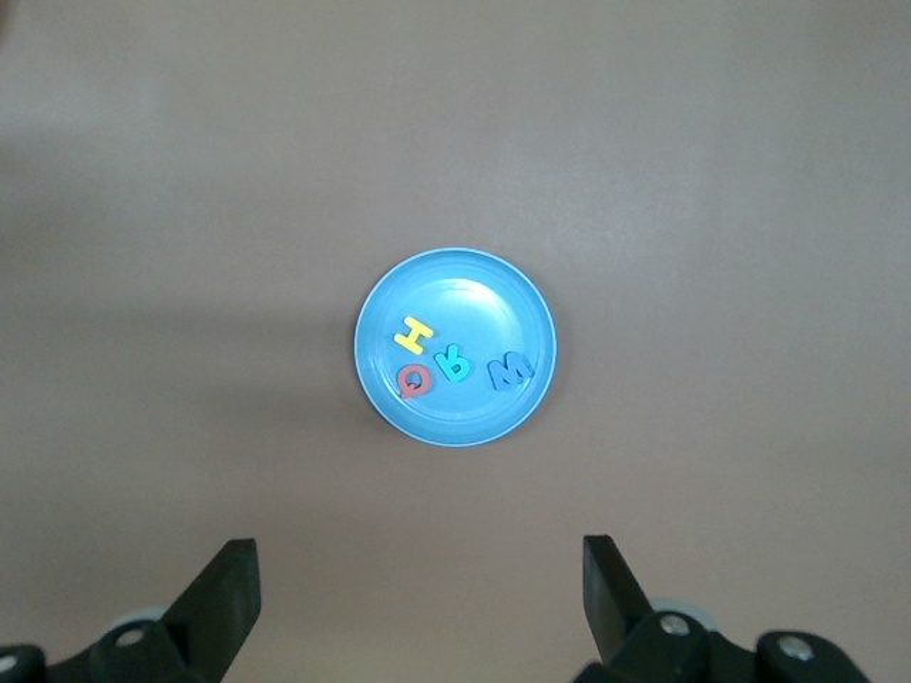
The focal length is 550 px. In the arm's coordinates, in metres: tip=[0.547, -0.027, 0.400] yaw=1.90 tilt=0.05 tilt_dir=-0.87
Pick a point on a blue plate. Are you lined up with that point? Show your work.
Blue plate: pixel (453, 335)
Spot straight below the gripper: (461, 350)
Gap right in the picture ≈ -0.007 m
Gap up in the picture ≈ 0.015 m
Picture right, in the arm's axes = (cos(yaw), sin(yaw)) = (cos(1.90), sin(1.90)) = (-0.323, 0.946)
Picture up, in the arm's axes = (-sin(yaw), cos(yaw)) = (-0.946, -0.323)
Move = gap right × picture right + gap up × picture up = -0.007 × (-0.323, 0.946) + 0.015 × (-0.946, -0.323) = (-0.012, -0.011) m
Target = tip + move = (0.547, -0.027) + (-0.012, -0.011) = (0.535, -0.038) m
Length of the move = √((-0.012)² + (-0.011)²) = 0.016 m
Lined up (within 0.02 m)? 0.016 < 0.02, so yes
